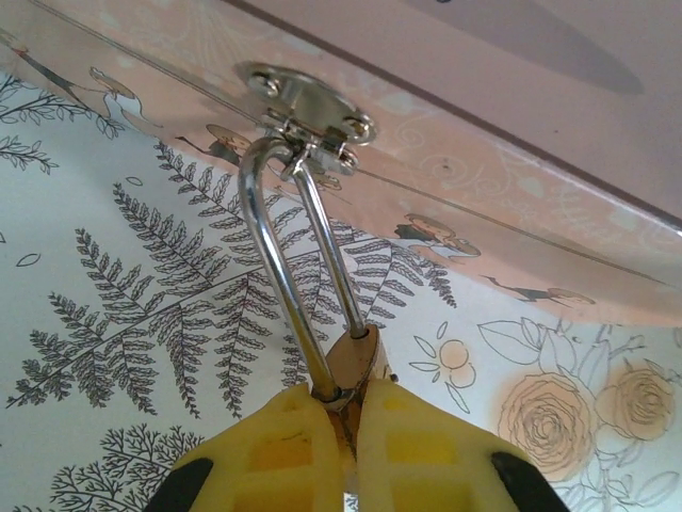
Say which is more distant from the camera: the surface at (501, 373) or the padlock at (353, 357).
From the camera's viewpoint, the farther of the surface at (501, 373) and the padlock at (353, 357) is the surface at (501, 373).
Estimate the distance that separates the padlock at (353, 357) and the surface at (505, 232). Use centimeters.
The padlock at (353, 357) and the surface at (505, 232) are 4.8 cm apart.
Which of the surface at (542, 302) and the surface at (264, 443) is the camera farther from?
Of the surface at (542, 302) and the surface at (264, 443), the one with the larger depth is the surface at (542, 302).
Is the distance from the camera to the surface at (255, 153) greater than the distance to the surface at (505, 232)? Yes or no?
no
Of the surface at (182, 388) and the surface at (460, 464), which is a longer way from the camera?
Comparing the surface at (182, 388) with the surface at (460, 464), the object at greater depth is the surface at (182, 388).
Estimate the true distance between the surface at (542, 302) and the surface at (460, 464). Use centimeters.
A string stretched from the surface at (542, 302) to the surface at (460, 464) would measure 9.8 cm.
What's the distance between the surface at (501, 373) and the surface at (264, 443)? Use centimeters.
A straight line from the surface at (501, 373) to the surface at (264, 443) would be 10.4 cm long.
